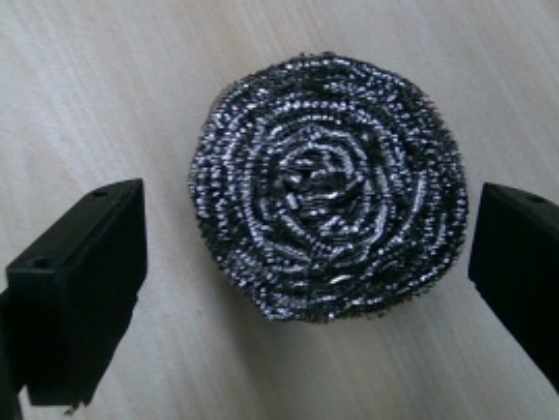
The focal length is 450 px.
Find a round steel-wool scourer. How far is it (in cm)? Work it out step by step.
Pixel: (328, 187)
Edge pixels: (200, 221), (456, 152)
Apparent size = sqrt((456 - 200)**2 + (221 - 152)**2) = 265 px
True size ~ 5.5 cm
Depth = focal length * true size / apparent size = 450 * 5.5 / 265 = 9.3 cm
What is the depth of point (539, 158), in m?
0.13
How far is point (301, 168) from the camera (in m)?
0.09
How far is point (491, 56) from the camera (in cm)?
12.8
